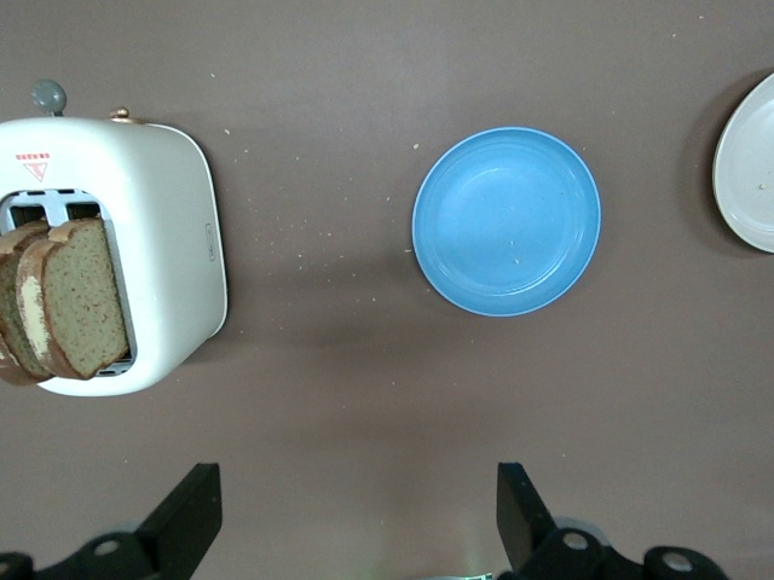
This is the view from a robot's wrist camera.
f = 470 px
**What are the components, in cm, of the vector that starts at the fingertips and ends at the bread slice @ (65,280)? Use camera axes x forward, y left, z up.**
(14.9, 20.9, 7.2)

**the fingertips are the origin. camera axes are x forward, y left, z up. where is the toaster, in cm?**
(17.7, 18.7, 15.5)

